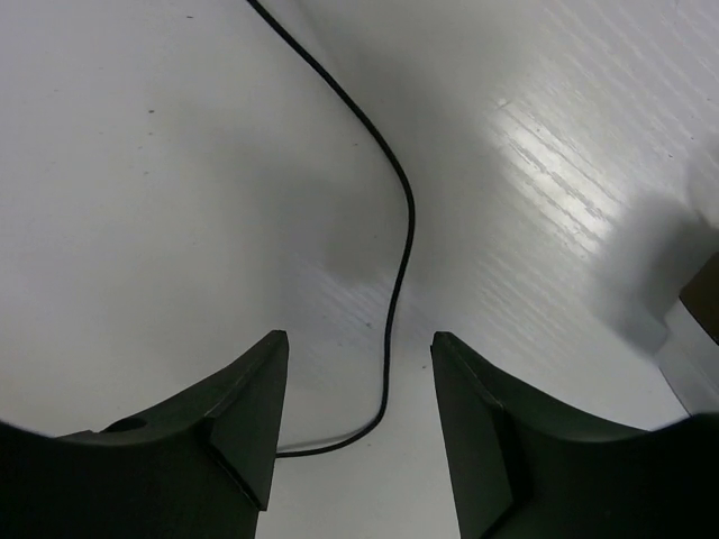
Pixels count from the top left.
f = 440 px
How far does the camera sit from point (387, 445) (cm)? 20.9 cm.
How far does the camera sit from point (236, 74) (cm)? 16.1 cm.
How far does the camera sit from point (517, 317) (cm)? 17.5 cm.
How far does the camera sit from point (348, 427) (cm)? 20.9 cm.
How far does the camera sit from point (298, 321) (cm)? 19.3 cm.
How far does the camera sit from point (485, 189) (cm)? 16.0 cm.
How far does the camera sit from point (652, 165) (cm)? 14.7 cm.
